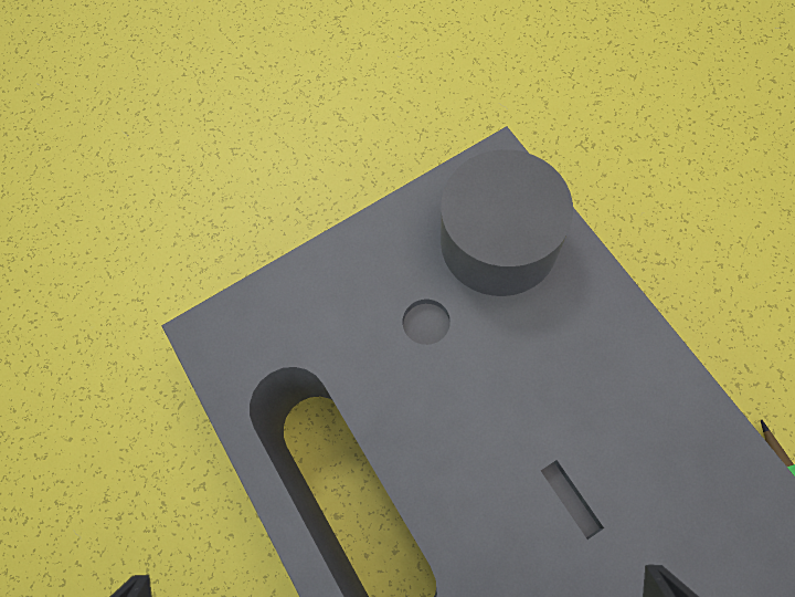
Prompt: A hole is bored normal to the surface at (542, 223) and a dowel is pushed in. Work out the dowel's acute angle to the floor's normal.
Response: 0 deg

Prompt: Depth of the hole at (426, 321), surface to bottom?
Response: 0.5 cm

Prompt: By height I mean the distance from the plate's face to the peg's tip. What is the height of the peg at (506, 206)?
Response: 2.9 cm

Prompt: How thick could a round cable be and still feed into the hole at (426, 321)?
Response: 1.8 cm

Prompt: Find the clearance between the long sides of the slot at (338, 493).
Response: 2.9 cm

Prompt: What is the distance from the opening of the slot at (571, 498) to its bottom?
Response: 0.7 cm

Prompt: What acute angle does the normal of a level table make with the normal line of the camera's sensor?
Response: 20 deg

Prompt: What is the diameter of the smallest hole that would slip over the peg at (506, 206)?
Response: 4.6 cm

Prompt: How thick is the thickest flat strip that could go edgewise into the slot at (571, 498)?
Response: 0.7 cm

